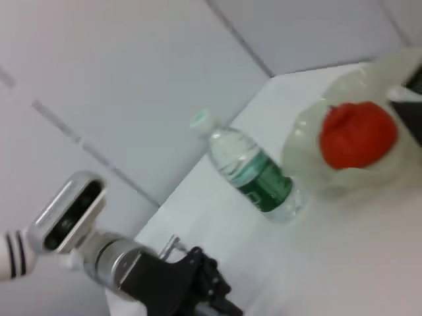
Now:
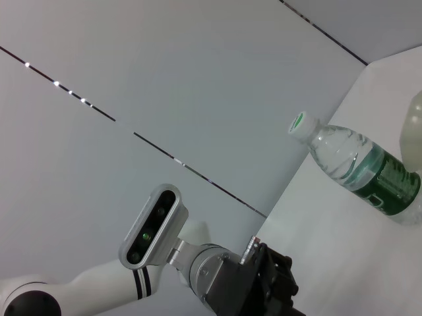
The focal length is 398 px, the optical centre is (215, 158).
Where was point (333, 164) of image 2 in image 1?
[224, 162]
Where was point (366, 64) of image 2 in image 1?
[271, 76]
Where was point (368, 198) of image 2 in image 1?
[248, 195]
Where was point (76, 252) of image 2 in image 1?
out of view
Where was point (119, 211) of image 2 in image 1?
[3, 183]
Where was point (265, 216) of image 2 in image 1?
[158, 205]
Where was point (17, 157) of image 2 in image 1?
out of view
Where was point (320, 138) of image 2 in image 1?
[215, 136]
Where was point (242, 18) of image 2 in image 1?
[163, 9]
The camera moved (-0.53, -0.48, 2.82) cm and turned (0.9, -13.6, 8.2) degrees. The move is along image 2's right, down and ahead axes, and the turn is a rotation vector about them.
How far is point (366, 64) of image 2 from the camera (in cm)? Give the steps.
Same point in image 1: (271, 76)
Lens distortion: small
With the camera's turn undone = (271, 76) rotated by (-0.9, 13.6, -8.2) degrees = (359, 63)
Parallax in x = 359 - 366 = -7 px, too small to triangulate
Depth by eye ≈ 87.6 cm
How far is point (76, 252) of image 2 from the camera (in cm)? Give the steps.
Same point in image 1: out of view, so can't triangulate
Depth by eye ≈ 85.3 cm
